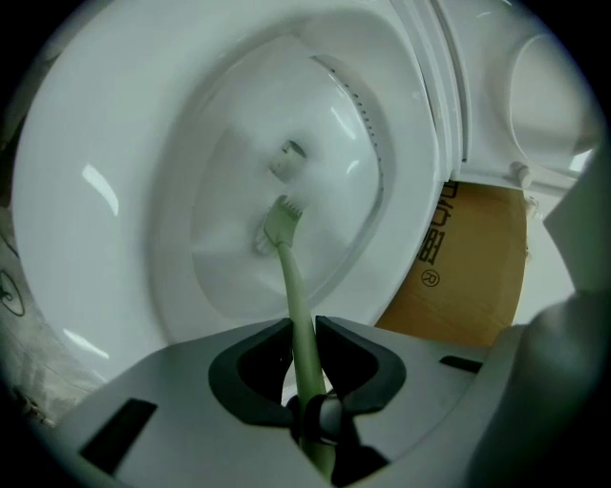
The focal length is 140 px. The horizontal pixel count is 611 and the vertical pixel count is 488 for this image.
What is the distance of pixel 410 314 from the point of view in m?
0.215

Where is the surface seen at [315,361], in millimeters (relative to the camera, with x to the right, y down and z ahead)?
(7, 82, 84)

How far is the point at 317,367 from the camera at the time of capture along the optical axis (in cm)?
8.2

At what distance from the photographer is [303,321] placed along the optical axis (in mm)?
101

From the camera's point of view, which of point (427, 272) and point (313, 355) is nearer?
point (313, 355)

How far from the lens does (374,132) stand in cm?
22.1

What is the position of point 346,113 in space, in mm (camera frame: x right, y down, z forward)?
(75, -241, 206)

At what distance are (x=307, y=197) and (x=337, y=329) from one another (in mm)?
287

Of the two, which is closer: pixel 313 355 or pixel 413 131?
pixel 313 355

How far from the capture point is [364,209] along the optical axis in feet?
0.971

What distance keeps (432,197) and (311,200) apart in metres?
0.242

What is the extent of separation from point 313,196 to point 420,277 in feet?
0.919

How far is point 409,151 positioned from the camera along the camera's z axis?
7.64 inches

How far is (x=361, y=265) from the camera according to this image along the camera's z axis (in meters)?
0.236

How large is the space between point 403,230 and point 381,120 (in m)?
0.198

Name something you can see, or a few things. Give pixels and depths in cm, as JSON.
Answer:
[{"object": "toilet brush", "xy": [294, 285], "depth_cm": 12.1}]

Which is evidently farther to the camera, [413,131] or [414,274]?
[414,274]

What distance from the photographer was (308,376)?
0.248 ft
